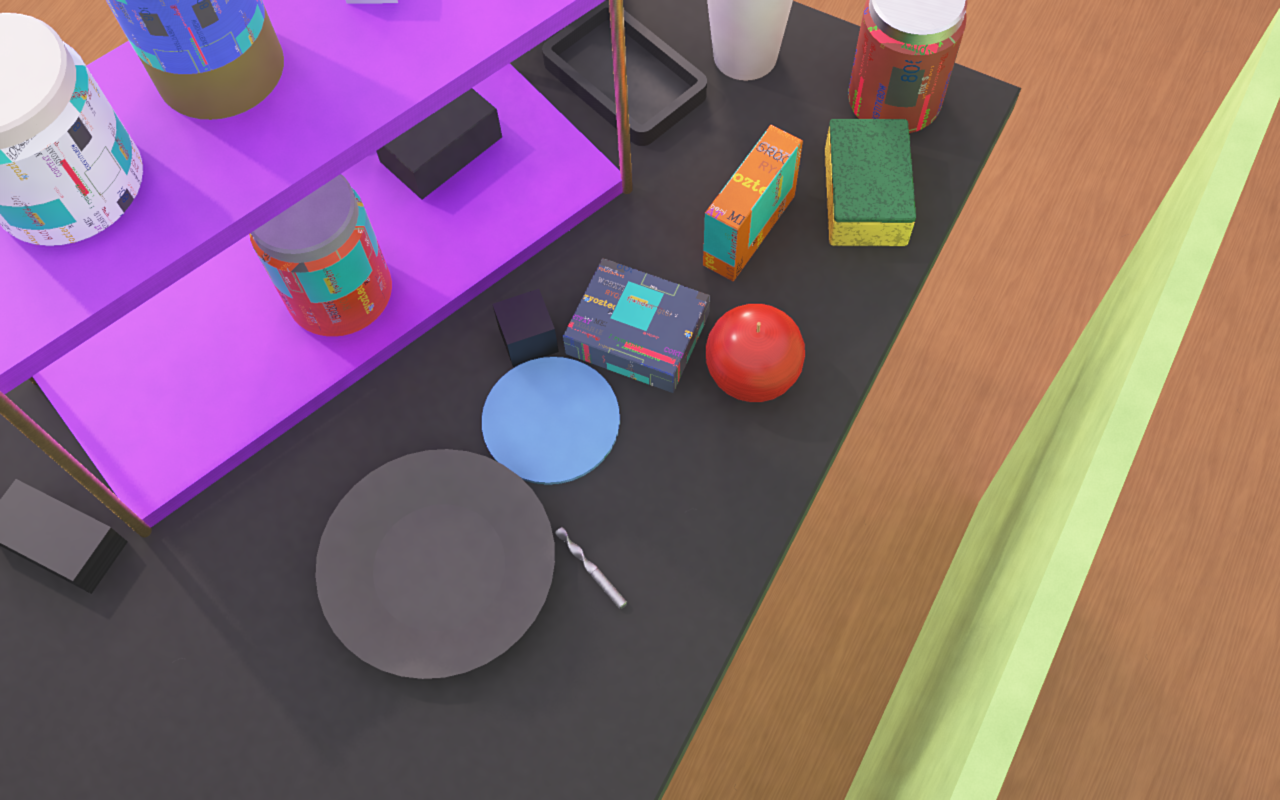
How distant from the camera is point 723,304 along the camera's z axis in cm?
93.0

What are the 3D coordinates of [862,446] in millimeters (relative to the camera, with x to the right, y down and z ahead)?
(304, 63, 1726)

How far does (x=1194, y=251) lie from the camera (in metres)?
0.760

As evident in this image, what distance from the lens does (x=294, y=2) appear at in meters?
0.769

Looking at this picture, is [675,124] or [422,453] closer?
[422,453]

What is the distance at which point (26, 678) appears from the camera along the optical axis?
822mm

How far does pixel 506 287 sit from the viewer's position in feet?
3.086

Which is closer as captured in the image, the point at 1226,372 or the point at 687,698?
the point at 687,698

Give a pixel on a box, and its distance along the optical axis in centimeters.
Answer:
[751, 202], 88.3 centimeters

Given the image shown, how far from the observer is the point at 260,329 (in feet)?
2.992

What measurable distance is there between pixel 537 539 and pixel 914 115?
0.435 metres

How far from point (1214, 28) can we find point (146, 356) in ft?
5.857

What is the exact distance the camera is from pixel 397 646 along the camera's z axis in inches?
32.02

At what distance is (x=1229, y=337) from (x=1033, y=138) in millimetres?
417

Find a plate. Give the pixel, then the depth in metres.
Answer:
(435, 563), 0.845 metres

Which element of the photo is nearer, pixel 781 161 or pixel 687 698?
pixel 687 698

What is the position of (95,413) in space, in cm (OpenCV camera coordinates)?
(-38.2, 0.9, 88.6)

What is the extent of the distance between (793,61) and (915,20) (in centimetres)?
15.2

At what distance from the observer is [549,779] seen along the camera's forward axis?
0.787 meters
